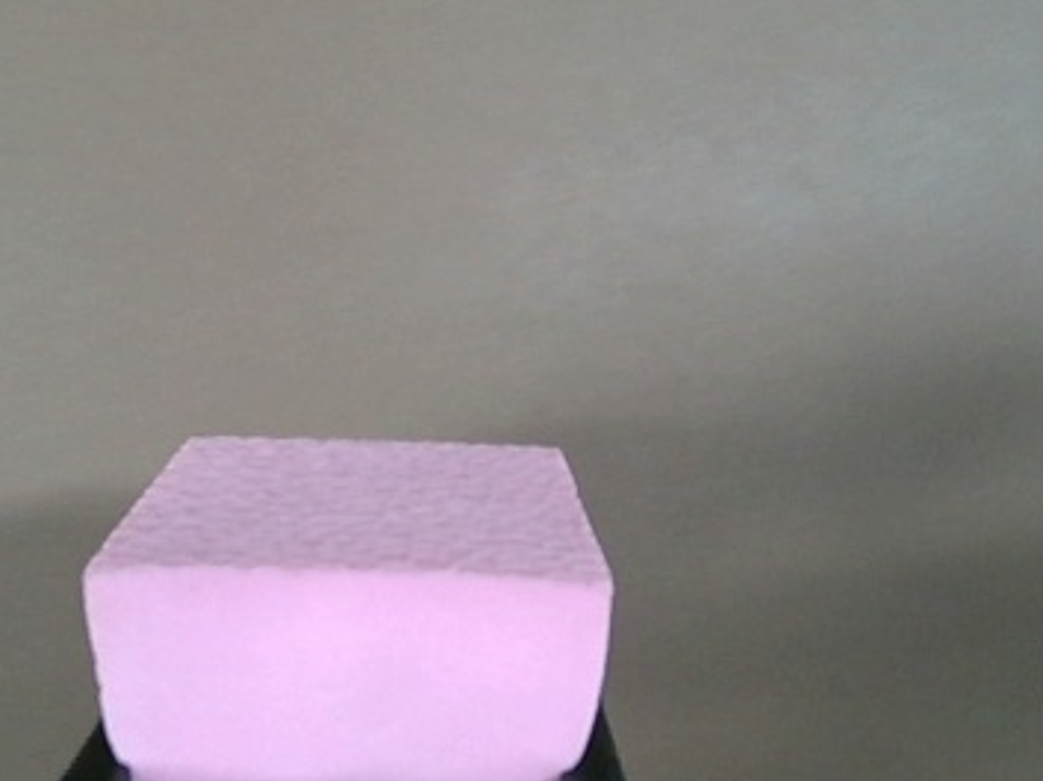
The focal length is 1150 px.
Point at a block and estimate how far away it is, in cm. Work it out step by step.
Position in the image: (352, 635)
Edges: (113, 739), (584, 739)
Size in the image = 584 - 113 = 471 px
Actual size ≈ 5.3 cm
Depth = focal length · actual size / size in the image = 1150 · 5.3 / 471 = 12.9 cm
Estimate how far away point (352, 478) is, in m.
0.160
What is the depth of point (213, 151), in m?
0.281
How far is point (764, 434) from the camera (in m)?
0.303
